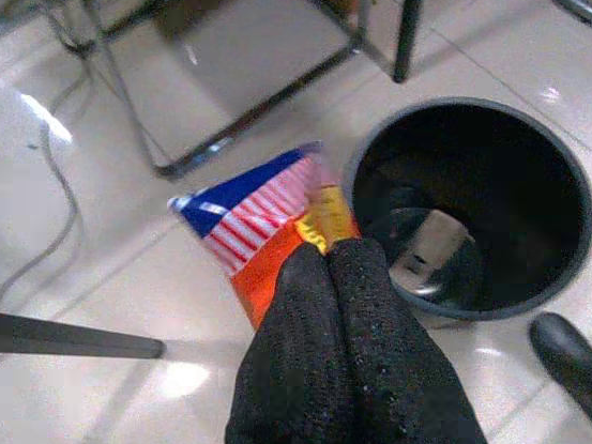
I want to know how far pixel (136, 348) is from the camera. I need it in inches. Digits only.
23.6
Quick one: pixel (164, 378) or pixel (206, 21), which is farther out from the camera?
pixel (206, 21)
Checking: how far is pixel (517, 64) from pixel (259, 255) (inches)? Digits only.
35.2
